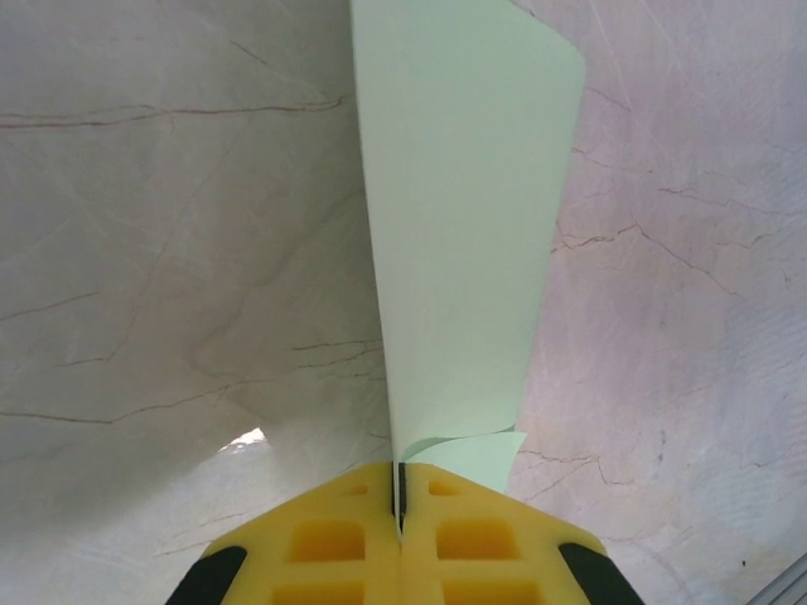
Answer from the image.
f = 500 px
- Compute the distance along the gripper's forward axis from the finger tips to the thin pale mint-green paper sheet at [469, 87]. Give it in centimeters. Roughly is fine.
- Approx. 6 cm
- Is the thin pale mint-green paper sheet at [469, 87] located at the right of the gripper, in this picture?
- Yes
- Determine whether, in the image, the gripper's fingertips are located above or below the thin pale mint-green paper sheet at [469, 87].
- Below
